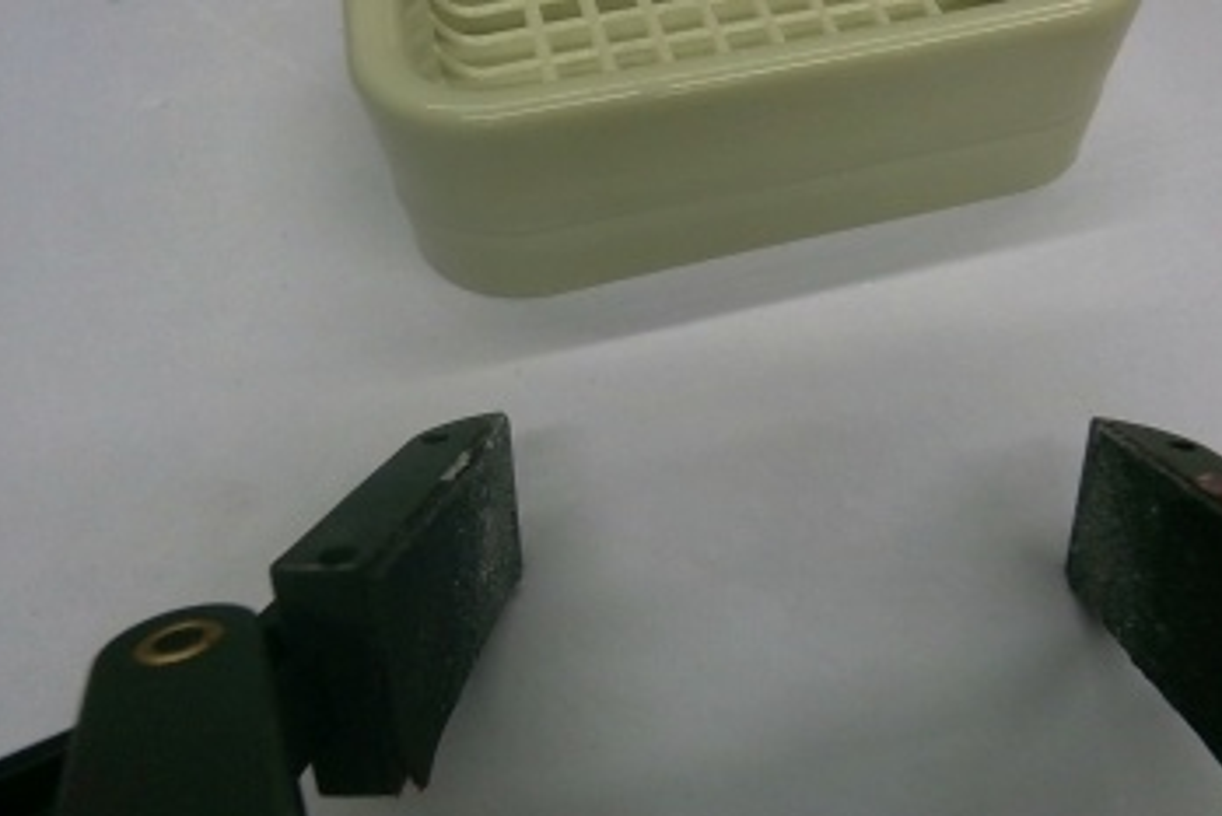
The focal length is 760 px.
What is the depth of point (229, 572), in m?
0.101
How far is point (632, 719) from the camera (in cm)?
9.3
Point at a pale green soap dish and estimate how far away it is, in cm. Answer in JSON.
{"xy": [625, 138], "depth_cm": 10.4}
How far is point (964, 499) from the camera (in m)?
0.107
